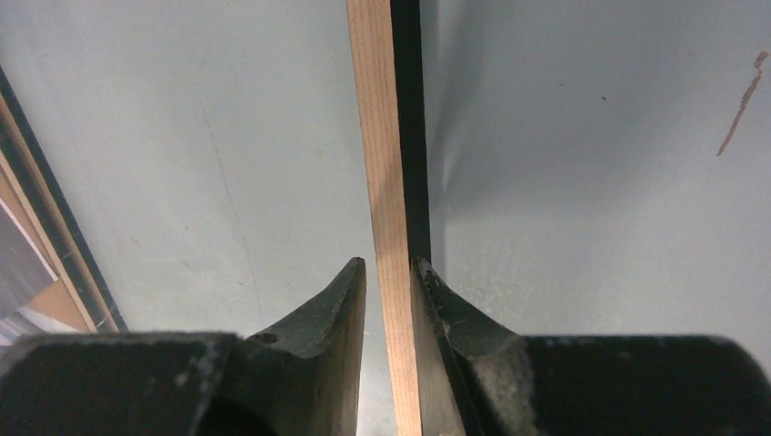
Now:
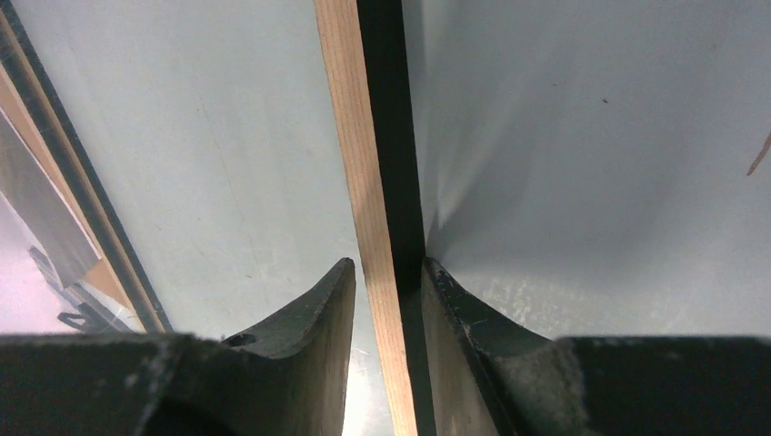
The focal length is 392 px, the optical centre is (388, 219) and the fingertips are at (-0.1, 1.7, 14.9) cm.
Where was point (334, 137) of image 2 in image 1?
[346, 137]
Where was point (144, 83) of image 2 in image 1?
[131, 89]
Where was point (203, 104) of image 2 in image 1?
[202, 109]
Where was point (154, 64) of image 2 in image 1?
[145, 70]
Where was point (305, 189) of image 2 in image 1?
[313, 190]
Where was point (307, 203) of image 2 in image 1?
[314, 204]
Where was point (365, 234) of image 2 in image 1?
[386, 227]
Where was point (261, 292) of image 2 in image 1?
[254, 300]
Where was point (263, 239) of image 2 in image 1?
[260, 244]
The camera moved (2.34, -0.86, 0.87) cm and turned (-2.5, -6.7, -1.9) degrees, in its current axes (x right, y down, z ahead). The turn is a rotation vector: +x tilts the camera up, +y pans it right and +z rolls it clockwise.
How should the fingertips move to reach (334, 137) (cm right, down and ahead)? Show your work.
Match in image 1: (346, 137)
Lens distortion: small
With the camera's turn undone = (346, 137) rotated by (2.5, 6.7, 1.9) degrees = (395, 119)
Disparity in x = 395 − 334 = 61 px
Pixels from centre = 395 − 388 = 7 px
Depth = (focal length × move right − pixels from centre × move ahead) ÷ disparity = (392 × 2.34 − 7 × 0.87) ÷ 61 = (917.28 − 6.09) ÷ 61 = 911.19 ÷ 61 = 14.9 cm
Right of the camera = (x − centre x) × depth ÷ focal length = (334 − 388) × 14.9 ÷ 392 = -2.1 cm
Down from the camera = (y − centre y) × depth ÷ focal length = (137 − 219) × 14.9 ÷ 392 = -3.1 cm
Offset = (right, down, depth) − fingertips = (-2.1, -3.1, 14.9) − (-0.1, 1.7, 14.9) = (-2.0, -4.8, 0.0) cm
Between the fingers? no
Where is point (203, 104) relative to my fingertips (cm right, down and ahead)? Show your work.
Match in image 1: (202, 109)
Lens distortion: small
With the camera's turn undone = (202, 109) rotated by (2.5, 6.7, 1.9) degrees = (257, 91)
Disparity in x = 257 − 203 = 54 px
Pixels from centre = 257 − 388 = -131 px
Depth = (focal length × move right − pixels from centre × move ahead) ÷ disparity = (392 × 2.34 − (-131) × 0.87) ÷ 54 = (917.28 − (-113.97)) ÷ 54 = 1031.25 ÷ 54 = 19.1 cm
Right of the camera = (x − centre x) × depth ÷ focal length = (203 − 388) × 19.1 ÷ 392 = -9.0 cm
Down from the camera = (y − centre y) × depth ÷ focal length = (104 − 219) × 19.1 ÷ 392 = -5.6 cm
Offset = (right, down, depth) − fingertips = (-9.0, -5.6, 19.1) − (-0.1, 1.7, 14.9) = (-8.9, -7.3, 4.2) cm
Between the fingers? no
